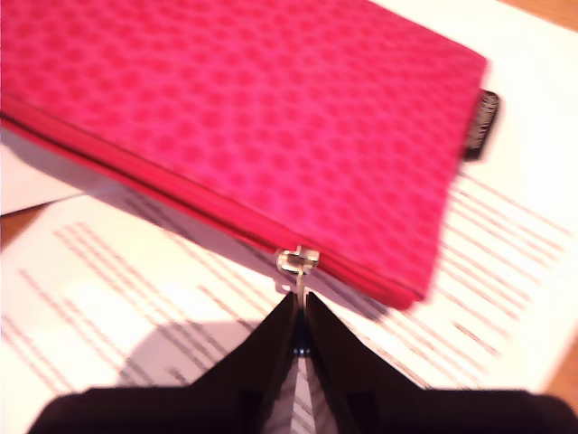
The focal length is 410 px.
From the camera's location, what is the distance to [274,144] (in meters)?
0.145

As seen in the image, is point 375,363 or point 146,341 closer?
point 375,363

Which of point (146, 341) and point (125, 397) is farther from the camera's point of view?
point (146, 341)

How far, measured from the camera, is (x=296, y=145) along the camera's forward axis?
146 millimetres

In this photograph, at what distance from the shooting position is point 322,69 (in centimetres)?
16.3

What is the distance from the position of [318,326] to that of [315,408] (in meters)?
0.022

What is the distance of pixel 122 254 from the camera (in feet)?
0.575

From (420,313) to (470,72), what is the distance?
0.343 feet

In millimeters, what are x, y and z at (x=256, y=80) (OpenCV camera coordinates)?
(-15, -53, 156)

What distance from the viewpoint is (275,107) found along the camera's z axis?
0.499 ft

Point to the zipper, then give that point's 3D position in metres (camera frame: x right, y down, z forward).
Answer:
[297,262], at (0.001, 0.014, 0.127)

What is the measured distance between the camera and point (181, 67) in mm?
152

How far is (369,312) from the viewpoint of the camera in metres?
0.158

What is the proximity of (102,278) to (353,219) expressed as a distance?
10.9 cm

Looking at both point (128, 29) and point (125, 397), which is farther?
point (128, 29)

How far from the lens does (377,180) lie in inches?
5.73

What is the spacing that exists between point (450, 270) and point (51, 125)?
15.4 centimetres

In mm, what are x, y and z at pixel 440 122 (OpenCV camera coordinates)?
(58, -38, 162)

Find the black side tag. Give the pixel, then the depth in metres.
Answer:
(485, 125), 0.180 metres
